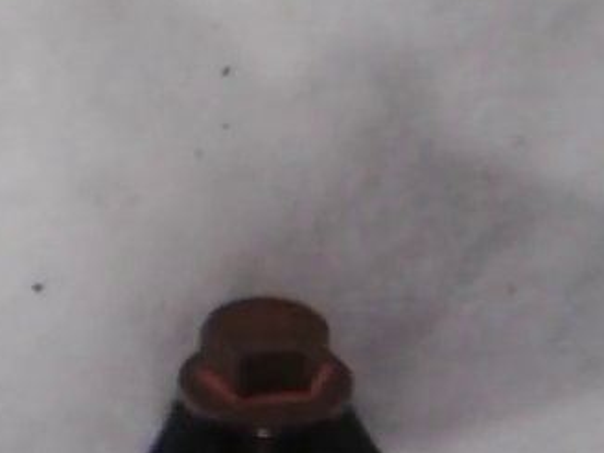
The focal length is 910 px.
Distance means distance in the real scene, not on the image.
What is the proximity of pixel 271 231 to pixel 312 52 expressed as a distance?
2.3cm

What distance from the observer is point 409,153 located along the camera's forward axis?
11.4cm

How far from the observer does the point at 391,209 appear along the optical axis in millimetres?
116

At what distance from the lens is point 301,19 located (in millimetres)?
108

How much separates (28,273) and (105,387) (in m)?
0.019

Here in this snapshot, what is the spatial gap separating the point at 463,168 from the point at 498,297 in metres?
0.018

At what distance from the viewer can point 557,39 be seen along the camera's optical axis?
112 millimetres

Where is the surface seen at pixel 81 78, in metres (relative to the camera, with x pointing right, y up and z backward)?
(-0.027, 0.018, -0.108)

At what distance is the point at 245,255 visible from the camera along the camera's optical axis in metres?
0.117

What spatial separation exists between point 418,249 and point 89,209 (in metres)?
0.043

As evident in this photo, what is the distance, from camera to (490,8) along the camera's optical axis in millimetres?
110

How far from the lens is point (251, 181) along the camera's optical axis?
4.49 inches

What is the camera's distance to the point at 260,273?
4.63 inches

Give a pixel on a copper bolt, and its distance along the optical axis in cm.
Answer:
(264,369), 10.4 cm

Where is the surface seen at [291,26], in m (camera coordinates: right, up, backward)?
(-0.001, 0.024, -0.109)
